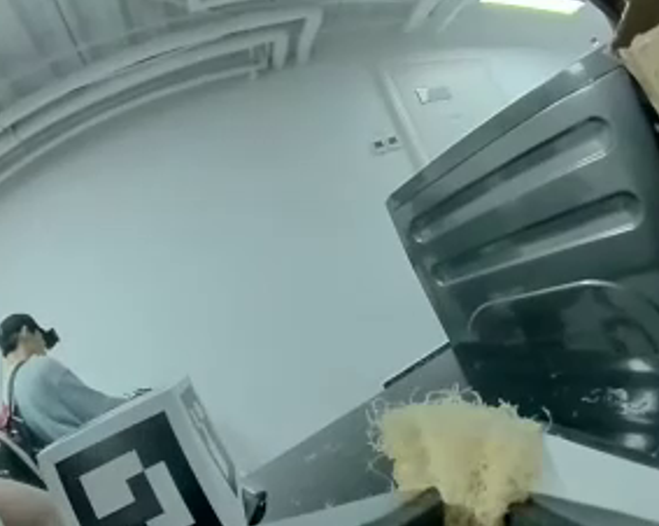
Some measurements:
distance pixel x=459, y=306 and the yellow scrubber at x=457, y=445
Answer in mm. Reply in plain English. Answer: Looks like 556mm.
Which is the closer of the two, pixel x=567, y=489 or the yellow scrubber at x=457, y=445? Reply in plain English. Answer: It looks like the yellow scrubber at x=457, y=445 is nearer.
distance from camera to pixel x=397, y=524, in mm? Reply in plain English. Answer: The depth is 72mm.
Please estimate how far pixel x=567, y=489 lies from pixel x=397, y=524. Answer in mm. Reply in plain English. Answer: approx 259mm
What's the camera depth reading for pixel x=459, y=306, in mm? Reply in plain English. Answer: Roughly 608mm.
Checking: how far is pixel x=515, y=145 from pixel x=303, y=301, in mm? Reply in plain English. Answer: Just about 1723mm.
